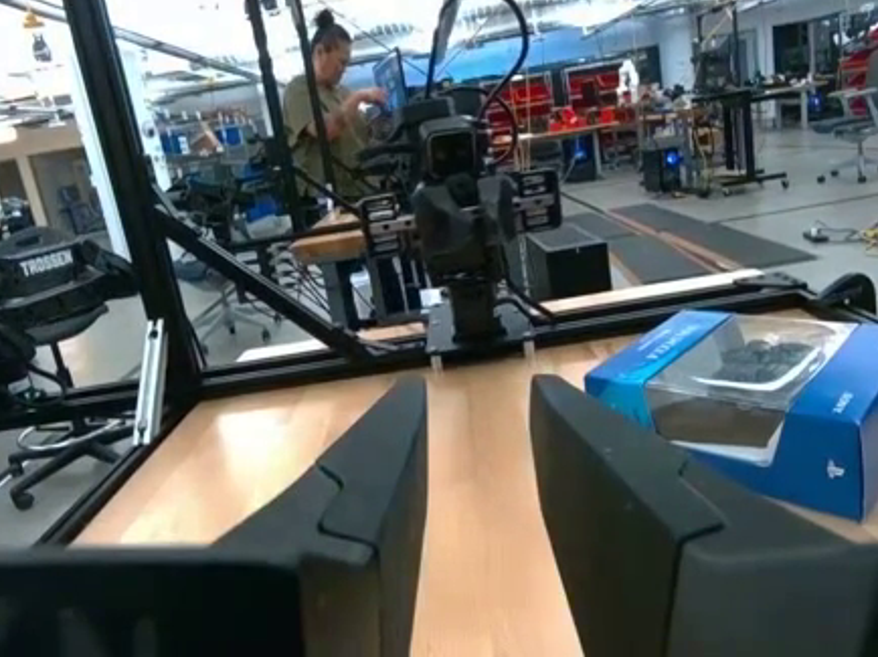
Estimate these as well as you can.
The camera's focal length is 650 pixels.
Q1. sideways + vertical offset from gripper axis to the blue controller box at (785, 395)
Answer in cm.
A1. Move the gripper 21.7cm to the right and 15.2cm down.

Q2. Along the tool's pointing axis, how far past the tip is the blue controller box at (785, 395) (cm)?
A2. Approx. 26.5cm.

